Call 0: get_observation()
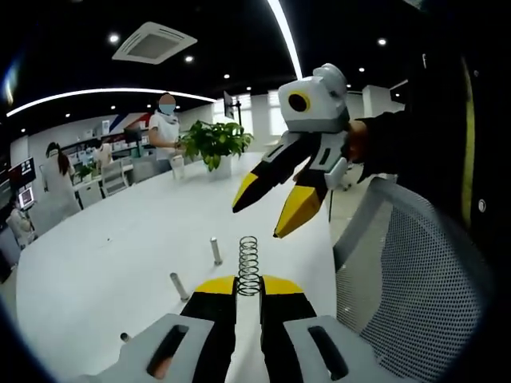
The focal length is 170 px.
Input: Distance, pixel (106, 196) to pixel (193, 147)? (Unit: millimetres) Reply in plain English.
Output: About 2438mm.
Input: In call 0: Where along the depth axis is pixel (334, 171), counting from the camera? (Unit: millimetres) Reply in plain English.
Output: Maybe 138mm.
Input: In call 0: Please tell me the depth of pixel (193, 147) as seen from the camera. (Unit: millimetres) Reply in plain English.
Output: Close to 804mm.
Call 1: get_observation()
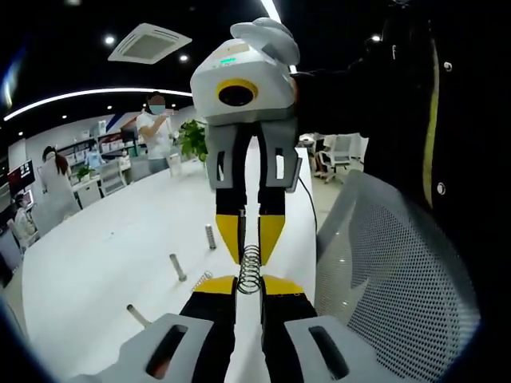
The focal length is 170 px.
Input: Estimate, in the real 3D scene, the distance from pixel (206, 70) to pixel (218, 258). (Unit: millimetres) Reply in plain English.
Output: Estimated: 315mm.
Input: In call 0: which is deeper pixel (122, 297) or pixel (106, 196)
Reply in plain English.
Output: I think pixel (106, 196).
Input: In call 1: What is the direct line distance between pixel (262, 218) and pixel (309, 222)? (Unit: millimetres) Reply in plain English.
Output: ~316mm
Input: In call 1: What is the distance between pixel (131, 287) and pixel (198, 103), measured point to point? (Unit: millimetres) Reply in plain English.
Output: Looks like 333mm.
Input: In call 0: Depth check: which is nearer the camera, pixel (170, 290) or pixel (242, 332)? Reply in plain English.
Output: Closer: pixel (242, 332)
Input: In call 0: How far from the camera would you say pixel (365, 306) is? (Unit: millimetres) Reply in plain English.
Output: Looks like 156mm.
